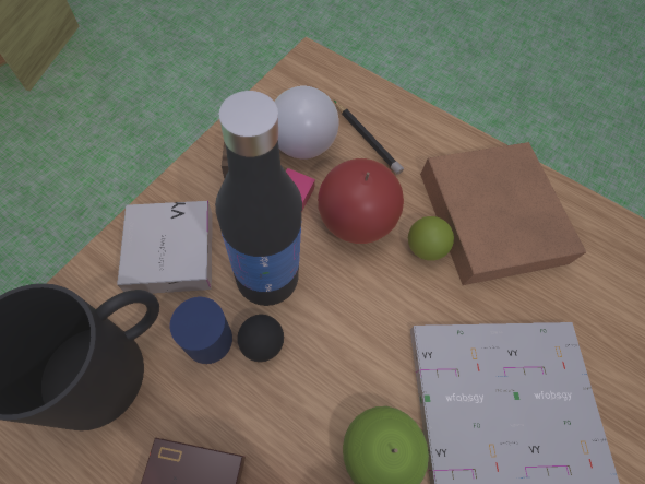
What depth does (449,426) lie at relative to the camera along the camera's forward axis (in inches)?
14.97

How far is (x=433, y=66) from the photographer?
157.4cm

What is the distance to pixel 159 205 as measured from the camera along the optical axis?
431 millimetres

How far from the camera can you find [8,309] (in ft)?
1.027

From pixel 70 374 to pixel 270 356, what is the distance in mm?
171

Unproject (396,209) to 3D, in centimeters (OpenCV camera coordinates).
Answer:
(6.6, -3.0, 41.3)

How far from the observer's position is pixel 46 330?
364 mm

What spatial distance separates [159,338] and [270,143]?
0.248m

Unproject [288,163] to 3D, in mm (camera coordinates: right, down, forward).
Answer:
(-37, -86, 496)

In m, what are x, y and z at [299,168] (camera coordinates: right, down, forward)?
(-0.025, -0.080, 0.494)

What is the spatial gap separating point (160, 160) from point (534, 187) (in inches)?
44.56

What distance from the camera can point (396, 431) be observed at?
33.6 cm

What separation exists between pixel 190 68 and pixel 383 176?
130.7 cm

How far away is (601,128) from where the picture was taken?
1.502 m

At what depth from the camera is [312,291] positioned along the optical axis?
1.430ft

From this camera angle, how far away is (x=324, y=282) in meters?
0.440
